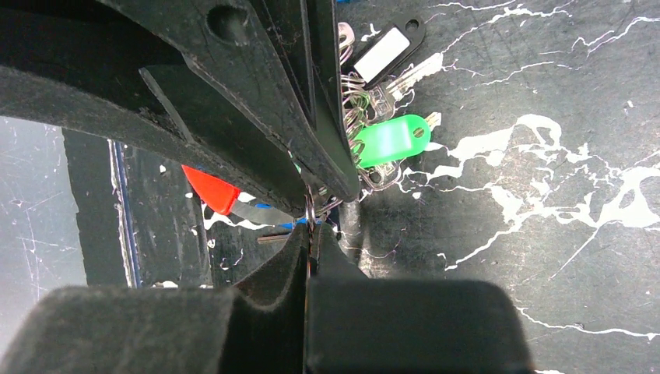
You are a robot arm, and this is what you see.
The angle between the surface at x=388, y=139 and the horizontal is 5 degrees.
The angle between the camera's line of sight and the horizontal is 70 degrees.
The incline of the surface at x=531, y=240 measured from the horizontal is 0 degrees.
